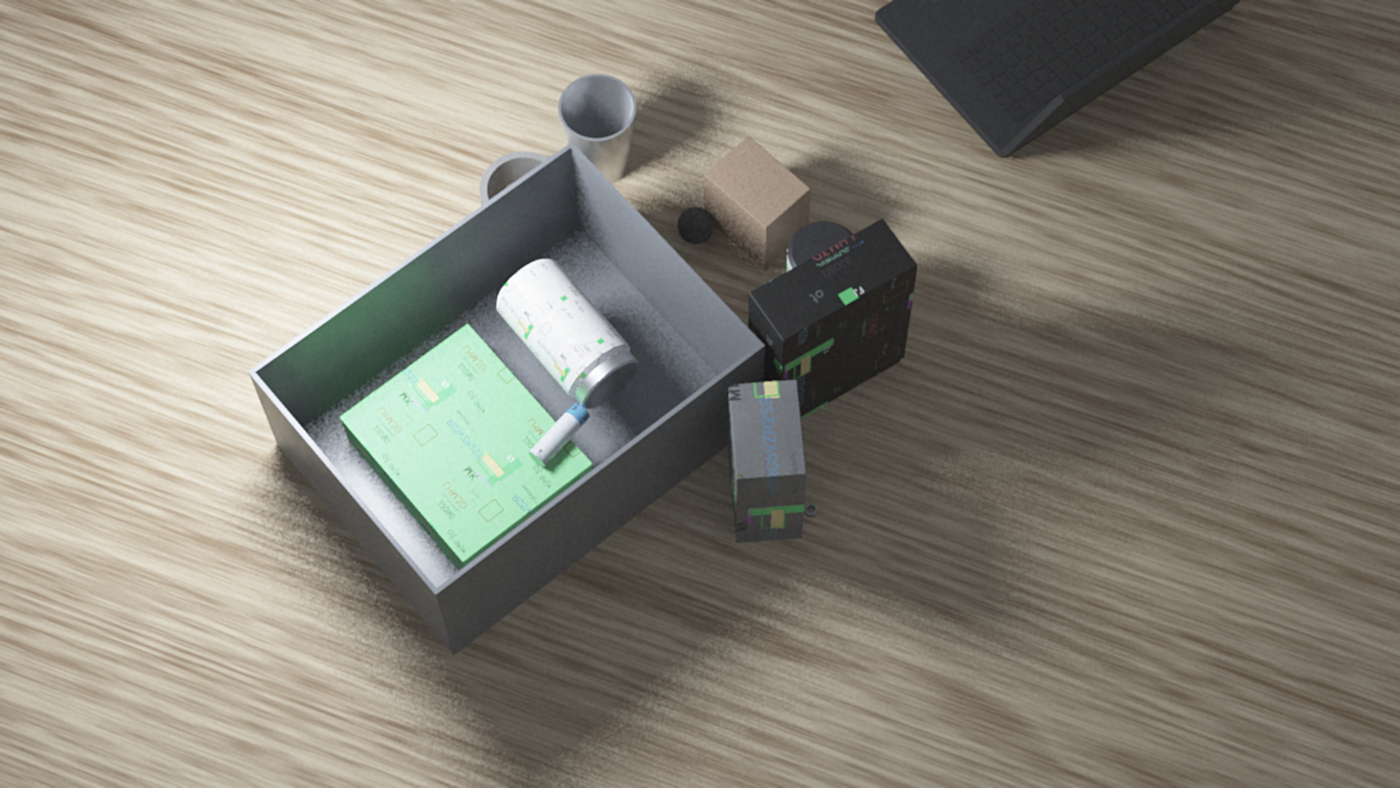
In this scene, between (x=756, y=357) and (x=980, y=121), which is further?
(x=980, y=121)

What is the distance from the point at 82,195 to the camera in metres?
2.689

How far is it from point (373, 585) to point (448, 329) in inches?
11.50

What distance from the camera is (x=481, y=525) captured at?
8.049 feet

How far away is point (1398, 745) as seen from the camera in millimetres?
2412

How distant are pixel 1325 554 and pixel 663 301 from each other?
71.7 centimetres

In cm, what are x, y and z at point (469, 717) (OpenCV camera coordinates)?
(-22.5, 31.6, 243.3)

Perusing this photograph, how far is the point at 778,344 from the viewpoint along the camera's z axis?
239.3cm

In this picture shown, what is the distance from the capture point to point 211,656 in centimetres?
246.3

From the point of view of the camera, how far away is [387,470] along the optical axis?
248.0 centimetres

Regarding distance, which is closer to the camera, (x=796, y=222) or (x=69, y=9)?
(x=796, y=222)

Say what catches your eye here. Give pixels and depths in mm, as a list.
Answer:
- cup (600, 121): 2680 mm

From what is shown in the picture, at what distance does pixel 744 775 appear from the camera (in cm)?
240.5

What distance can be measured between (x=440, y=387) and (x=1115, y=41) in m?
0.846

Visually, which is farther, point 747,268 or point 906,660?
point 747,268

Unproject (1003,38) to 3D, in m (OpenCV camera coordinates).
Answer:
(0.335, -0.392, 2.748)

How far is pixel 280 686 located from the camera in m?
2.448

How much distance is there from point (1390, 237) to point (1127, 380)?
336 millimetres
